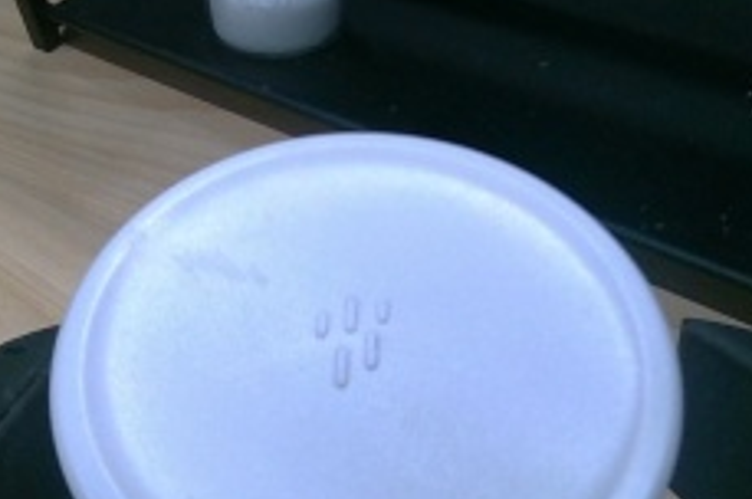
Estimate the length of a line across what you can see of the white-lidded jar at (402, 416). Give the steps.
Physical span: about 6.1 cm
Opposite edges: (54, 416), (678, 416)
Span in pixels = 678 - 54 = 624 px
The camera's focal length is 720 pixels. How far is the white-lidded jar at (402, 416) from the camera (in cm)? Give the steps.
Distance = focal length * physical span / span in pixels = 720 * 6.1 / 624 = 7.0 cm
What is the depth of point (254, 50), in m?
0.29
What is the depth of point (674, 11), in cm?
30.9
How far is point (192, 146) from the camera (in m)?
0.28
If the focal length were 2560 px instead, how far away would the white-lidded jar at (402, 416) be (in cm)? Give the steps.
Distance = focal length * physical span / span in pixels = 2560 * 6.1 / 624 = 25.0 cm
